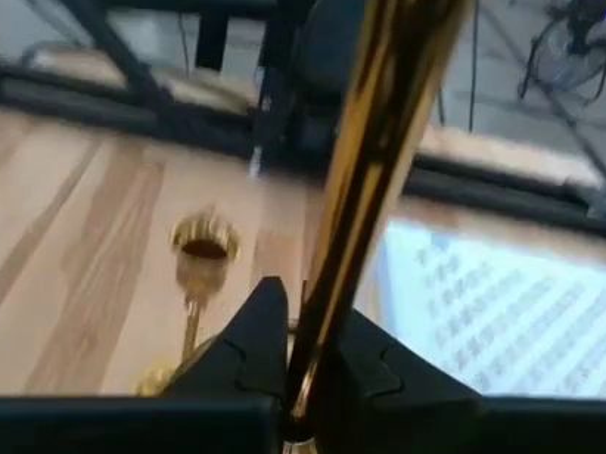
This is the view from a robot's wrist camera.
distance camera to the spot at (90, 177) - 0.446 m.
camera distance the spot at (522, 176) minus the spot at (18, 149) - 0.176 m.
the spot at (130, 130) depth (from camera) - 0.506 m.
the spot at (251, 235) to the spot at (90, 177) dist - 0.167 m.
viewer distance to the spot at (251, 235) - 0.448 m.
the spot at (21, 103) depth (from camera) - 0.487 m.
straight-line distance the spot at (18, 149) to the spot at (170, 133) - 0.154 m.
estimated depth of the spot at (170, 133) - 0.510 m.
